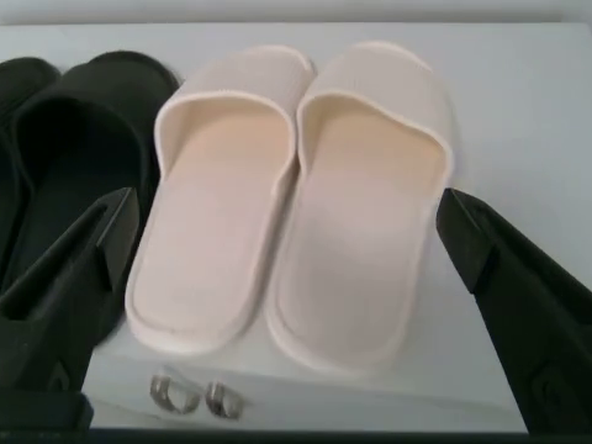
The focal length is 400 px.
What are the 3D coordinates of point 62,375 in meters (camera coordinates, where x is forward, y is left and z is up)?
(0.075, 0.046, -0.030)

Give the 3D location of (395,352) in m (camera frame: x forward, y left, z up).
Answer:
(0.224, -0.053, -0.070)

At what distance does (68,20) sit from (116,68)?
15.5 centimetres

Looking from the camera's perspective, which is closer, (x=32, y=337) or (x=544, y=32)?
(x=32, y=337)

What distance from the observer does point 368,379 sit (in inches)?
8.63

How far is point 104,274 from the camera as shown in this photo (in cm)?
9.6

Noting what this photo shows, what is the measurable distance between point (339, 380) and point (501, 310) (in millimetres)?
140

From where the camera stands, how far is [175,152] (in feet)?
0.883

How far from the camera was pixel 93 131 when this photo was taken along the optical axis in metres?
0.273

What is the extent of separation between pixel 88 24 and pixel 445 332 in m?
0.426

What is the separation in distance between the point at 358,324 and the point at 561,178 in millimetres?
179

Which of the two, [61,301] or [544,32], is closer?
[61,301]

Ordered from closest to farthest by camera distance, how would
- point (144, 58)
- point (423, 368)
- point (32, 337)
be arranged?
point (32, 337)
point (423, 368)
point (144, 58)

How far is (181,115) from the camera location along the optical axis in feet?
0.867

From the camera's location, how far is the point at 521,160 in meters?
0.296

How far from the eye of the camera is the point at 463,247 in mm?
112

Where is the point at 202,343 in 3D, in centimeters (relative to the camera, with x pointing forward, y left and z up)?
(22.2, 5.2, -6.8)

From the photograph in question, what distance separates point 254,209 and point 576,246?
0.199 m

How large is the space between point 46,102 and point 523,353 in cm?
28.4

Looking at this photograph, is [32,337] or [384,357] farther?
[384,357]

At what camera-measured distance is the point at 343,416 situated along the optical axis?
218mm

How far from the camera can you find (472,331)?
231 millimetres

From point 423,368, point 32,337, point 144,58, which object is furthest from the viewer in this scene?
point 144,58
